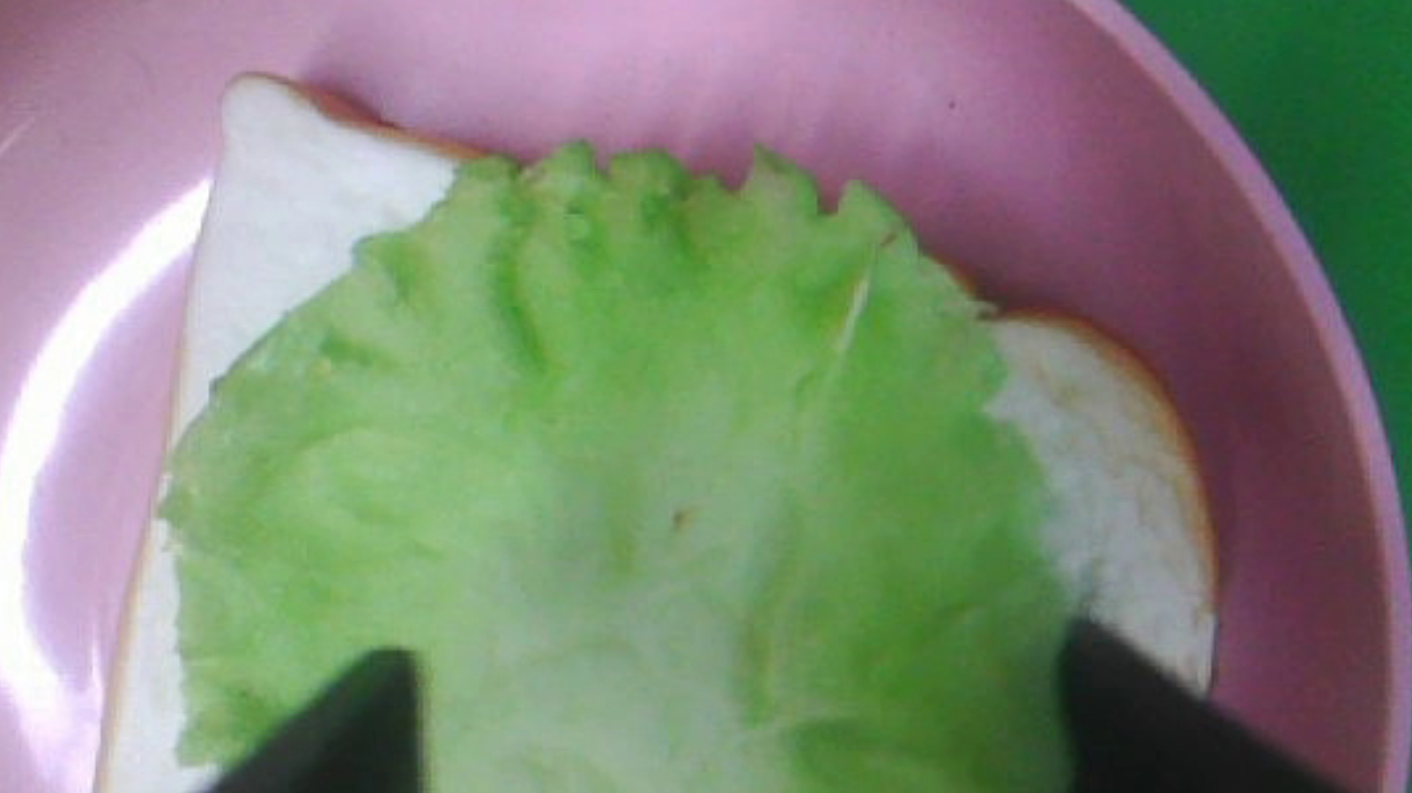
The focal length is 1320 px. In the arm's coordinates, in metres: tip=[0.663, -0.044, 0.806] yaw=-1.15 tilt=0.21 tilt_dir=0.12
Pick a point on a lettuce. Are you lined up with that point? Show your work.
Lettuce: pixel (633, 487)
Going straight down, the gripper lands at: (687, 611)
Gap right in the image ≈ -0.006 m
Gap up in the image ≈ 0.015 m
Image right, in the arm's axes = (cos(yaw), sin(yaw)) = (cos(-1.15), sin(-1.15)) = (0.408, -0.913)
Image up, in the arm's axes = (-sin(yaw), cos(yaw)) = (0.913, 0.408)
Move = gap right × image right + gap up × image up = -0.006 × (0.408, -0.913) + 0.015 × (0.913, 0.408) = (0.011, 0.012) m
Goal = tip + move = (0.663, -0.044) + (0.011, 0.012) = (0.674, -0.032) m
Distance to move = √(0.011² + 0.012²) = 0.016 m
Lined up (within 0.02 m)? 0.016 < 0.02, so yes
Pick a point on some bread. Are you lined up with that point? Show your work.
Bread: pixel (286, 199)
Going straight down, the gripper lands at: (687, 611)
Gap right in the image ≈ -0.046 m
Gap up in the image ≈ 0.047 m
Image right, in the arm's axes = (cos(yaw), sin(yaw)) = (cos(-1.15), sin(-1.15)) = (0.408, -0.913)
Image up, in the arm's axes = (-sin(yaw), cos(yaw)) = (0.913, 0.408)
Move = gap right × image right + gap up × image up = -0.046 × (0.408, -0.913) + 0.047 × (0.913, 0.408) = (0.024, 0.061) m
Goal = tip + move = (0.663, -0.044) + (0.024, 0.061) = (0.687, 0.017) m
Distance to move = √(0.024² + 0.061²) = 0.066 m
Lined up (within 0.02 m)? 0.066 ≥ 0.02, so no
